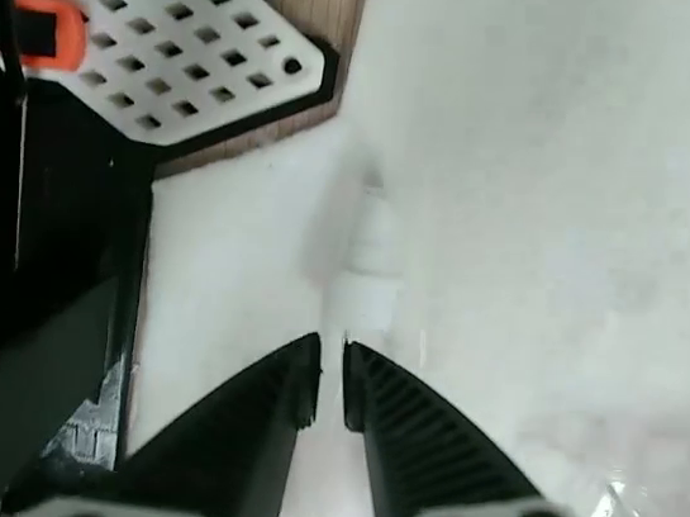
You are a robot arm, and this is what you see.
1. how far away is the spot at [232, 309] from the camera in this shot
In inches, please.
7.4 in
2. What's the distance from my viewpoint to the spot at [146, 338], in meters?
0.193 m
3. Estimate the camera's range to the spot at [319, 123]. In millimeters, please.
173 mm
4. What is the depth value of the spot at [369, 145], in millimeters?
173 mm
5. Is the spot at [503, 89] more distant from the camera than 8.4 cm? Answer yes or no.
Yes
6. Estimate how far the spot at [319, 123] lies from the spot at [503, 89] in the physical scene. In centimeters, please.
5.5 cm
